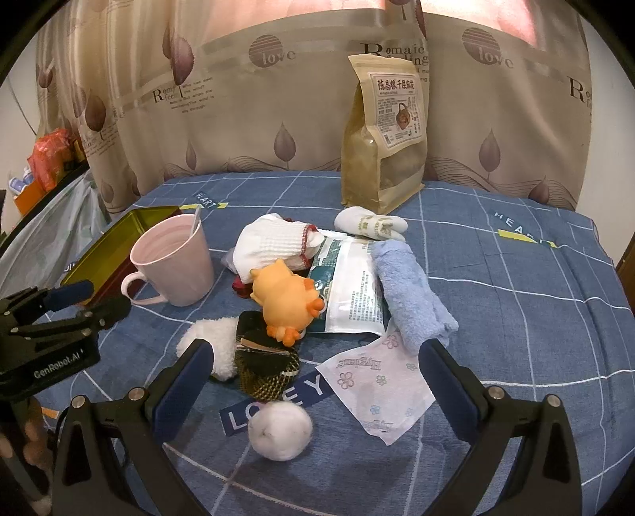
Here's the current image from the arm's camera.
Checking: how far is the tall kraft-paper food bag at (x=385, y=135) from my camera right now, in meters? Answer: 0.291 meters from the camera.
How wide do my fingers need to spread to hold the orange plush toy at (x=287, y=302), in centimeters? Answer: It's about 4.8 centimeters across.
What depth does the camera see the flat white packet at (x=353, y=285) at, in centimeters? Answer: 22.1 centimeters.
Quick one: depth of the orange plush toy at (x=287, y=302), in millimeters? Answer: The orange plush toy at (x=287, y=302) sits about 185 millimeters away.
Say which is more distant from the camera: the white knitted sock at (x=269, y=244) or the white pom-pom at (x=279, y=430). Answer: I think the white knitted sock.
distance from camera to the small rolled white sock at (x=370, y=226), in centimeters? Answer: About 25.4 centimeters.
